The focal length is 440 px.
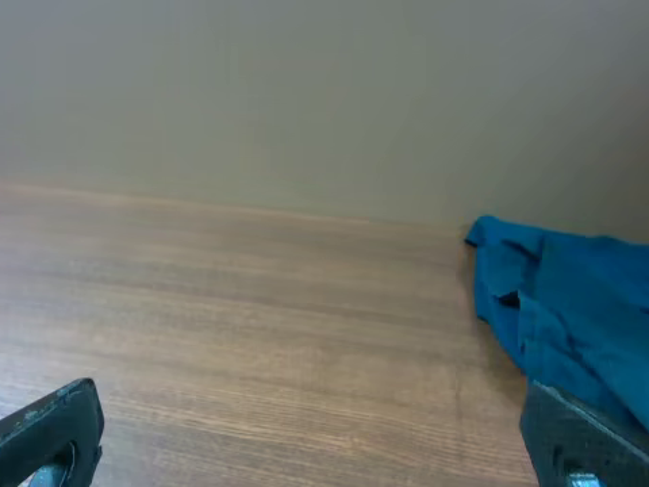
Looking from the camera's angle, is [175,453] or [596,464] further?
[175,453]

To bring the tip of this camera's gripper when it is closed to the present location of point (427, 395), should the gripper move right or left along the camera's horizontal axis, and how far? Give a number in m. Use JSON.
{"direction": "right", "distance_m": 0.080}

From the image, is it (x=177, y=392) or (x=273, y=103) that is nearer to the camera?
(x=177, y=392)

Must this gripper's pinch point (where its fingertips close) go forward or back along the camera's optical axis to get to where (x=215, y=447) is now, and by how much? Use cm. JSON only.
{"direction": "forward", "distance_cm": 19.2}

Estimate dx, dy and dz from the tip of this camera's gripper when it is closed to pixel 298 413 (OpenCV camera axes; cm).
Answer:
(-1.8, 8.7, 22.0)

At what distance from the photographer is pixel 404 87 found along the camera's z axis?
53.5 cm

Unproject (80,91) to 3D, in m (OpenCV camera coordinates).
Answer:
(-0.334, -0.208, 0.593)

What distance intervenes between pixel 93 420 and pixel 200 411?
0.24 metres

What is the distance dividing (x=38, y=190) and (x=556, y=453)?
0.76m

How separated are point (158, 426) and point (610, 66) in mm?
580

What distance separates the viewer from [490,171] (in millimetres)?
569

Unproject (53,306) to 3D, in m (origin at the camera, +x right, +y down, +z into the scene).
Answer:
(-0.255, 0.059, 0.409)

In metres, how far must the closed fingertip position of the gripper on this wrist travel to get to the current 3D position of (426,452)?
0.23

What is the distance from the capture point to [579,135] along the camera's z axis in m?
0.53

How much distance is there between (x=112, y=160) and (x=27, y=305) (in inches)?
11.45

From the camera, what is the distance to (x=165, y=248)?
1.709ft

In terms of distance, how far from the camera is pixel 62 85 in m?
0.59

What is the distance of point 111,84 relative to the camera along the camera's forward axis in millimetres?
583

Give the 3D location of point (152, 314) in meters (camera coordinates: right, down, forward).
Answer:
(-0.160, 0.066, 0.406)

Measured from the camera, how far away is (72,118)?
614 mm

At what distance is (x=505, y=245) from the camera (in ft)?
1.55

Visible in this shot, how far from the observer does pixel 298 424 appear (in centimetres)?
30.7

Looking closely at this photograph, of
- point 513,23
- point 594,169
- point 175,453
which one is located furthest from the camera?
point 594,169

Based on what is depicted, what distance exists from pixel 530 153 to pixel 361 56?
0.24 metres

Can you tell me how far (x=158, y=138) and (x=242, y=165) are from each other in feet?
0.41

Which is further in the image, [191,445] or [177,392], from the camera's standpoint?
[177,392]

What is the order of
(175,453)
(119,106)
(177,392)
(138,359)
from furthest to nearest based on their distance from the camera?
1. (119,106)
2. (138,359)
3. (177,392)
4. (175,453)
